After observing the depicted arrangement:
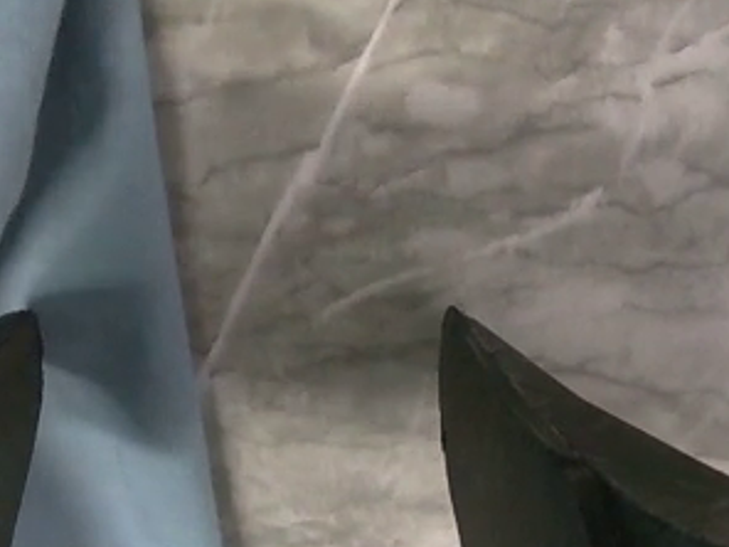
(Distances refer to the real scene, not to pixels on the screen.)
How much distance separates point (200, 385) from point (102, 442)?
0.019 metres

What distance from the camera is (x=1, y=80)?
0.114 meters

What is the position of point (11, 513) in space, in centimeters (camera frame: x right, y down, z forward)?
(-4.8, 3.3, 12.9)

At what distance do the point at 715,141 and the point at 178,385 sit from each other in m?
0.087

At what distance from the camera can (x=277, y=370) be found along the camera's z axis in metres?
0.157

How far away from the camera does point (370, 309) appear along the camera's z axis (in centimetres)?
15.1

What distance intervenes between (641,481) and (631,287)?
0.065m

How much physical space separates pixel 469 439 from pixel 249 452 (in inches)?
2.05

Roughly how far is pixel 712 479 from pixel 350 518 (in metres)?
0.093

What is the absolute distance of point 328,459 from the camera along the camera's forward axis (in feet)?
0.546

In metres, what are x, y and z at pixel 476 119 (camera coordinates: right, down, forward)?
(0.015, -0.021, 0.135)

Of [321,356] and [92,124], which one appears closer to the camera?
[92,124]

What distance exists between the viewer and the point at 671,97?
0.133 m

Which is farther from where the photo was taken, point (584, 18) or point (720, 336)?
point (720, 336)

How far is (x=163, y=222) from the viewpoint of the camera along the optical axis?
0.141 m

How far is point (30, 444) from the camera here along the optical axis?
139mm

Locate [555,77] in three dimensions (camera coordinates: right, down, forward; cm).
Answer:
(2.5, -2.6, 13.2)

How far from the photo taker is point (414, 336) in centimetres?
15.3

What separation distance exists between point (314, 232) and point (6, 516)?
5.8 centimetres

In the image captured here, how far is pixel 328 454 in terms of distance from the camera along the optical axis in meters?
0.166
